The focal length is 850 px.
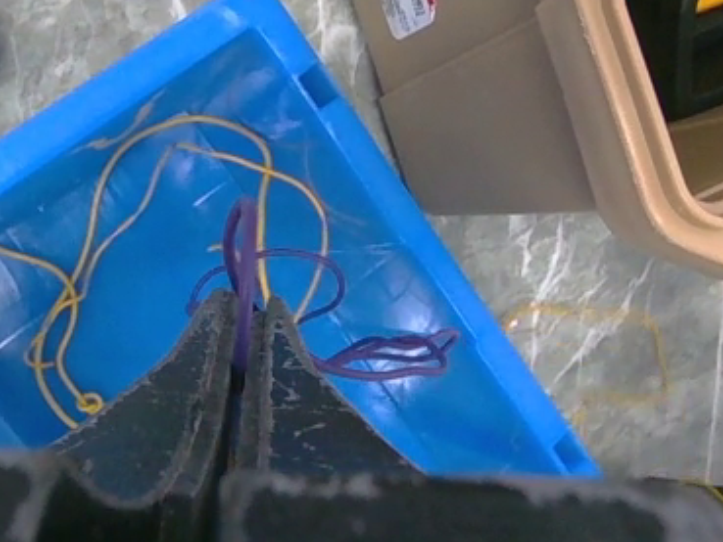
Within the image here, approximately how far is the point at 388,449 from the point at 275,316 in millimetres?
51

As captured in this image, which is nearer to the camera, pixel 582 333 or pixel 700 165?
pixel 700 165

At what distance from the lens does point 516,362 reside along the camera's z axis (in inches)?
10.31

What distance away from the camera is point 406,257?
0.837ft

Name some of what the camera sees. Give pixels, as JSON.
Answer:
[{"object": "purple strand", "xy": [243, 249]}]

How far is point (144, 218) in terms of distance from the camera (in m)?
0.32

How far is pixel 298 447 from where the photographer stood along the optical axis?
0.271 feet

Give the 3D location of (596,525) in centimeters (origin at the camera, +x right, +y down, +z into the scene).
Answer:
(0.9, 1.0, 3.4)

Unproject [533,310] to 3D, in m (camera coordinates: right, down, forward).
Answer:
(0.077, 0.017, 0.396)

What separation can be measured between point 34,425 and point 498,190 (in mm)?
190

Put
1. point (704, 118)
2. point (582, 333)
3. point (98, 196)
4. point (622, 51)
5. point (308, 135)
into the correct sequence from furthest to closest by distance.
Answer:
1. point (582, 333)
2. point (704, 118)
3. point (98, 196)
4. point (308, 135)
5. point (622, 51)

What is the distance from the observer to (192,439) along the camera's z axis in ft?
0.27

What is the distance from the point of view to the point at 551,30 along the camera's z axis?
0.21m

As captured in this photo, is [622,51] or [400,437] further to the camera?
[400,437]

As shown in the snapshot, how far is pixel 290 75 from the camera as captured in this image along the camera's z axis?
235 millimetres

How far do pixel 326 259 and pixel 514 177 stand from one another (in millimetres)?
74

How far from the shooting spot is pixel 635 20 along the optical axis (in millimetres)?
380

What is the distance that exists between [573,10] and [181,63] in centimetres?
10.1
